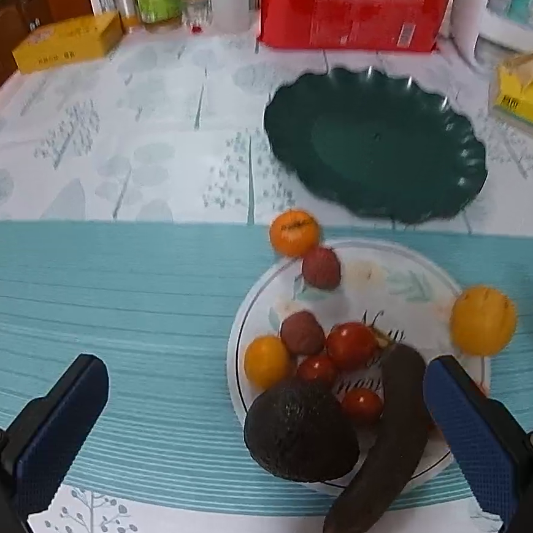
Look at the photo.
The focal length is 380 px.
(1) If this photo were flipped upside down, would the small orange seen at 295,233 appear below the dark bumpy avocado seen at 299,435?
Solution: Yes.
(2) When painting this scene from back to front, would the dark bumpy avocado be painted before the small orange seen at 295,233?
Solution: No.
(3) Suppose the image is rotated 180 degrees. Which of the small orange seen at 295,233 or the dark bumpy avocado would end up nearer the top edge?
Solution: The dark bumpy avocado.
